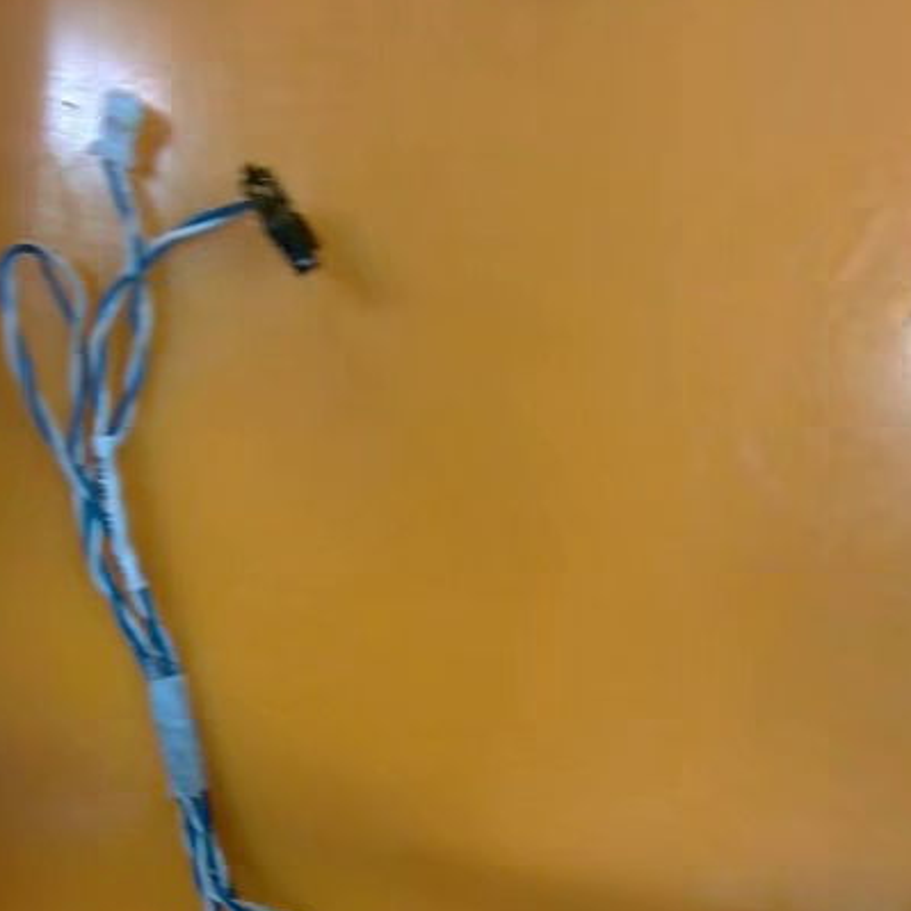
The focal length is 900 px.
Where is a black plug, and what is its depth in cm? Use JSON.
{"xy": [277, 215], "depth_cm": 11.6}
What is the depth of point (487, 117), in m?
0.124
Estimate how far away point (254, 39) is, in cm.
12.1
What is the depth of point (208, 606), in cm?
14.0
